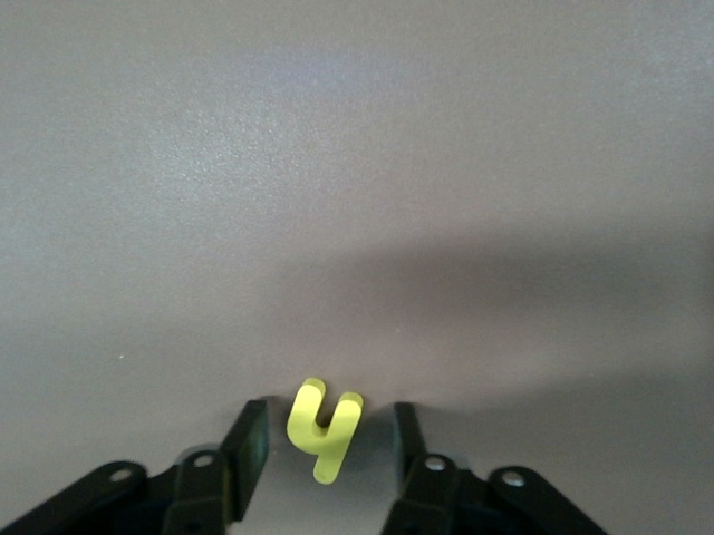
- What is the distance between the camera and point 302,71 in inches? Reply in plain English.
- The photo places point 302,71 at a depth of 5.7 inches.
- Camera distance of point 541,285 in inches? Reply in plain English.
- The z-distance from the camera to point 541,285 is 5.7 inches.
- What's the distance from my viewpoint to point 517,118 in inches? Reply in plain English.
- The distance from the camera to point 517,118 is 5.5 inches.
